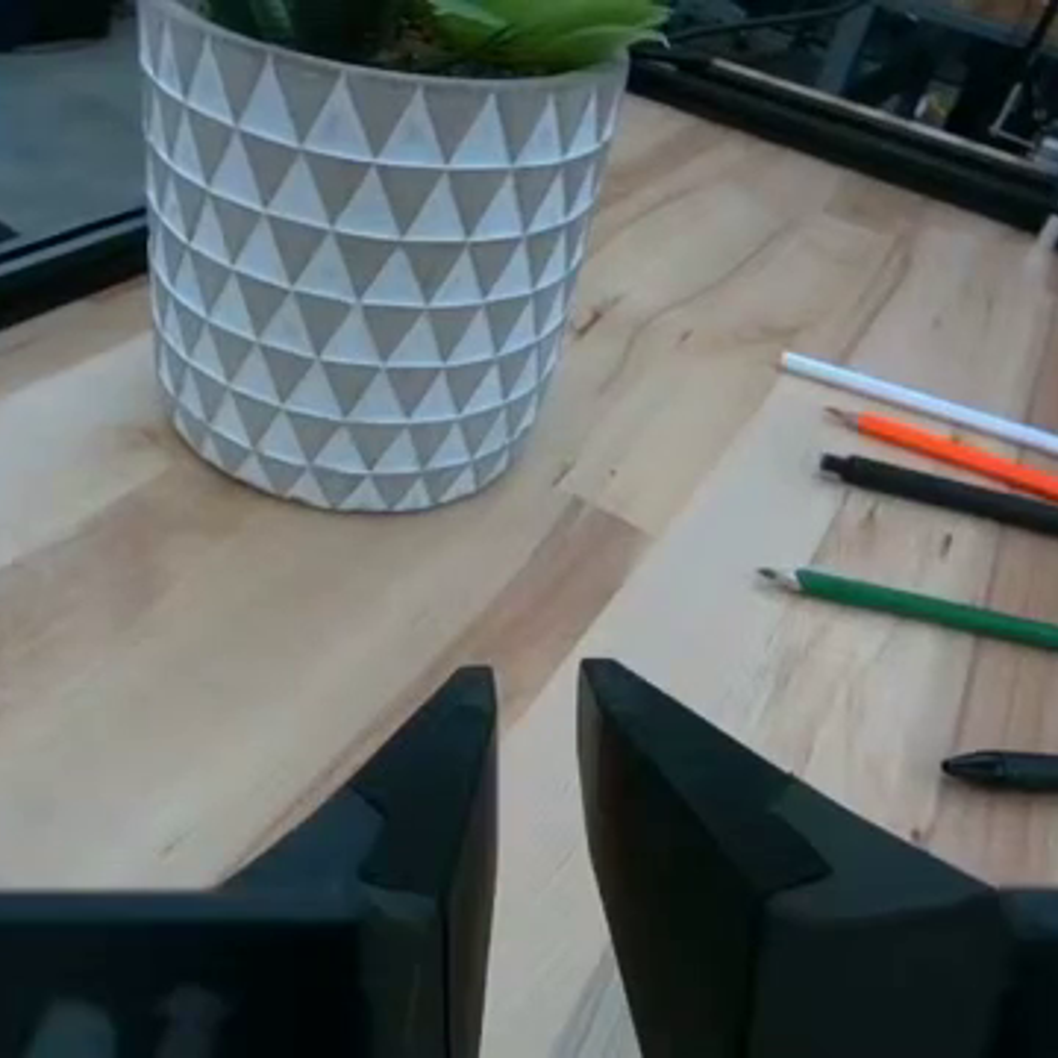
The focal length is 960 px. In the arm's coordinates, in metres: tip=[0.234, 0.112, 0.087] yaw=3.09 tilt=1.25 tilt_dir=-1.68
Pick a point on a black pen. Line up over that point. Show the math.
Black pen: pixel (1038, 515)
Going straight down, the gripper lands: below the image
Gap right in the image ≈ 0.225 m
Gap up in the image ≈ 0.201 m
Image right, in the arm's axes = (cos(yaw), sin(yaw)) = (cos(3.09), sin(3.09)) = (-0.999, 0.052)
Image up, in the arm's axes = (-sin(yaw), cos(yaw)) = (-0.052, -0.999)
Move = gap right × image right + gap up × image up = 0.225 × (-0.999, 0.052) + 0.201 × (-0.052, -0.999) = (-0.235, -0.189) m
Goal = tip + move = (0.234, 0.112) + (-0.235, -0.189) = (-0.001, -0.077) m
Distance to move = √((-0.235)² + (-0.189)²) = 0.302 m
Lined up to begin with (within 0.02 m)? 0.302 ≥ 0.02, so no
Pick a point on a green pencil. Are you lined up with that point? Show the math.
Green pencil: pixel (809, 583)
Going straight down, the gripper lands: below the image
Gap right in the image ≈ 0.121 m
Gap up in the image ≈ 0.149 m
Image right, in the arm's axes = (cos(yaw), sin(yaw)) = (cos(3.09), sin(3.09)) = (-0.999, 0.052)
Image up, in the arm's axes = (-sin(yaw), cos(yaw)) = (-0.052, -0.999)
Move = gap right × image right + gap up × image up = 0.121 × (-0.999, 0.052) + 0.149 × (-0.052, -0.999) = (-0.129, -0.143) m
Goal = tip + move = (0.234, 0.112) + (-0.129, -0.143) = (0.105, -0.031) m
Distance to move = √((-0.129)² + (-0.143)²) = 0.193 m
Lined up (within 0.02 m)? 0.193 ≥ 0.02, so no
